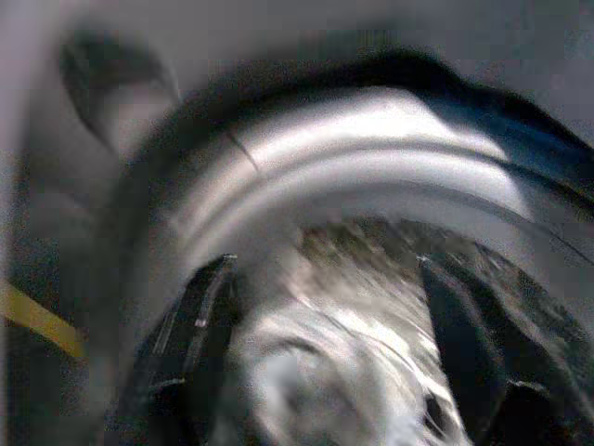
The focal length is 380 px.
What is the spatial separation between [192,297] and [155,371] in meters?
0.02

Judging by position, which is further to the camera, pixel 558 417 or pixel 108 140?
pixel 108 140

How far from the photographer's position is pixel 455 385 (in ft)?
0.28

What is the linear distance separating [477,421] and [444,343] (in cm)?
2.2

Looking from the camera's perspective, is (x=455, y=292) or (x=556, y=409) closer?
(x=556, y=409)

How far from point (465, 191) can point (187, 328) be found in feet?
0.69

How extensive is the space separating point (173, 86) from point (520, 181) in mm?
205

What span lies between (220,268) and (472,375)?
0.06 metres

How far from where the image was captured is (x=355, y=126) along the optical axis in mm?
237

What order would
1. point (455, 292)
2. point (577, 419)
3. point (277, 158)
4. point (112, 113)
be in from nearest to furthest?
point (577, 419), point (455, 292), point (112, 113), point (277, 158)

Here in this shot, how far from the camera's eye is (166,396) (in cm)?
6.7

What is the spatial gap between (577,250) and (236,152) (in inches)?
8.60

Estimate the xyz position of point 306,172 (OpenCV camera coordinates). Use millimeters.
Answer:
(6, -31, 252)

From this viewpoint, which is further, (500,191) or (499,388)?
(500,191)

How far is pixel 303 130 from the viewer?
23.9 centimetres

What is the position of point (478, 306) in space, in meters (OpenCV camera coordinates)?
(0.040, 0.019, 0.082)

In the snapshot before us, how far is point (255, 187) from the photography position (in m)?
0.25

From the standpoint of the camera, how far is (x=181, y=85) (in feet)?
0.65

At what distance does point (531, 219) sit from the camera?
0.23m

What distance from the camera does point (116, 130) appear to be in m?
0.20

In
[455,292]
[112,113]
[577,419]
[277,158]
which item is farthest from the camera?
[277,158]

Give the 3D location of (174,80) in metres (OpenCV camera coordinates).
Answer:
(-0.063, -0.071, 0.193)

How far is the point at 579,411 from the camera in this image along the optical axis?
61 millimetres
